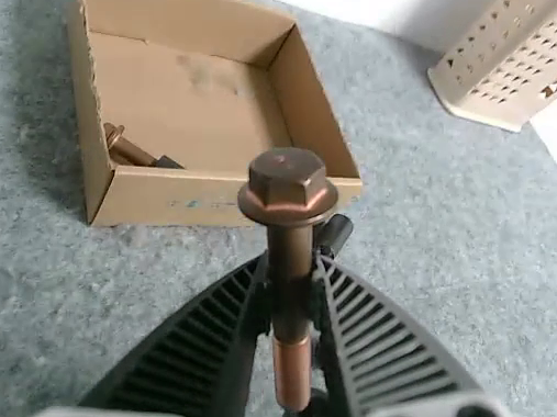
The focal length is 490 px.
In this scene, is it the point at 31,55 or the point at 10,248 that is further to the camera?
the point at 31,55

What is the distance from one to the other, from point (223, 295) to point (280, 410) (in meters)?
0.168

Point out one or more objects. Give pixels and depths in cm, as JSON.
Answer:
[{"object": "copper bolt", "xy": [288, 187], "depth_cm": 10.1}, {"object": "cream slotted holder", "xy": [534, 41], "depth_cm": 49.3}]

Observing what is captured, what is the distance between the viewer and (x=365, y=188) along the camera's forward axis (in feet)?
1.306

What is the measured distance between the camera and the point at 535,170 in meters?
0.589

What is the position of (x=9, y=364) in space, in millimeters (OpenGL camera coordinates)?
(-109, -63, -211)

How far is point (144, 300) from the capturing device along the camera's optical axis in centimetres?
25.4

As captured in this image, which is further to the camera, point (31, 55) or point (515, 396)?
point (515, 396)

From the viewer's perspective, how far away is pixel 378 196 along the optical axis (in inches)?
15.74

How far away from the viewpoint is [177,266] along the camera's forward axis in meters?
0.274

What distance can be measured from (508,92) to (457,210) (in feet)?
0.652

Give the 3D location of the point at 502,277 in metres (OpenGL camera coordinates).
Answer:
(0.196, -0.060, -0.426)

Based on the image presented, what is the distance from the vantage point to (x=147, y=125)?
0.315 metres

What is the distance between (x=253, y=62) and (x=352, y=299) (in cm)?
32.4

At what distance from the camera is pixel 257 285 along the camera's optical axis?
0.116 m

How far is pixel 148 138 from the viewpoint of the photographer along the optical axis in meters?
0.310

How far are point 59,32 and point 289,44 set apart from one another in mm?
159

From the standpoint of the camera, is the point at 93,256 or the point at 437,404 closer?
the point at 437,404
